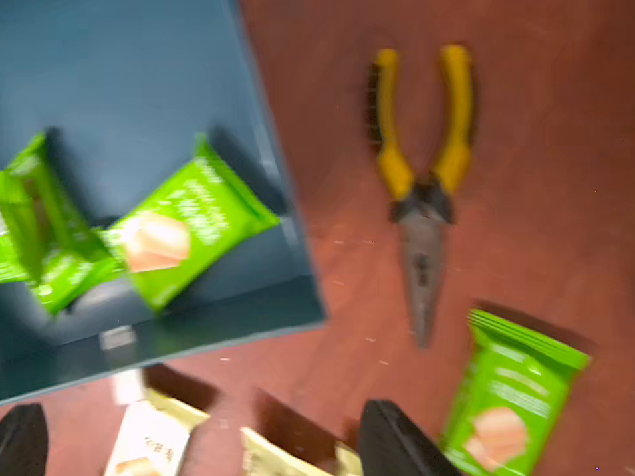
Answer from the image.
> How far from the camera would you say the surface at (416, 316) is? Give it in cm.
28.5
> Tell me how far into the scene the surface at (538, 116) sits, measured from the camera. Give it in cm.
28.8
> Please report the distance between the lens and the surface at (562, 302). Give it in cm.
29.2
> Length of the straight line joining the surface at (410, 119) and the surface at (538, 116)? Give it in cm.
6.9
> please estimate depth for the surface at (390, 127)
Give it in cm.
27.4
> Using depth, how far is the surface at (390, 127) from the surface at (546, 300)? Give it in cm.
12.3
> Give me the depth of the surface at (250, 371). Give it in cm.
28.8
